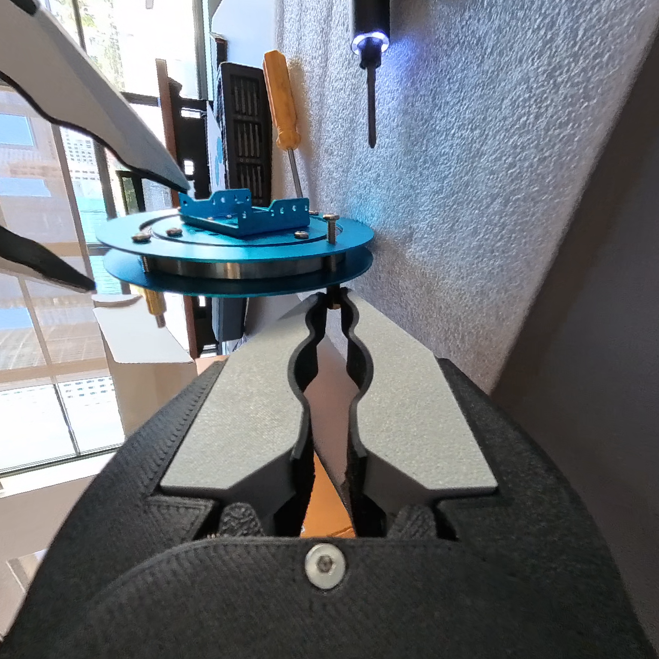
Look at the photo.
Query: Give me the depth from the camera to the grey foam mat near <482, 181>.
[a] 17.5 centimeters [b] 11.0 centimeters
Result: b
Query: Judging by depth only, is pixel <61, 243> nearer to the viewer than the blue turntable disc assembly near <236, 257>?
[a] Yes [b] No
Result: b
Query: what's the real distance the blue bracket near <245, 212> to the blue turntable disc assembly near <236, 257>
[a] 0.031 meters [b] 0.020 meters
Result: a
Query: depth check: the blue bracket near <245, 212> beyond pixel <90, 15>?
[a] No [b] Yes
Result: a
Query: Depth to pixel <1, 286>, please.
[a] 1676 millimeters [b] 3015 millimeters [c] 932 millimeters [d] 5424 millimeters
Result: b
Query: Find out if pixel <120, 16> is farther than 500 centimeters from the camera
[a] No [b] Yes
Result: a
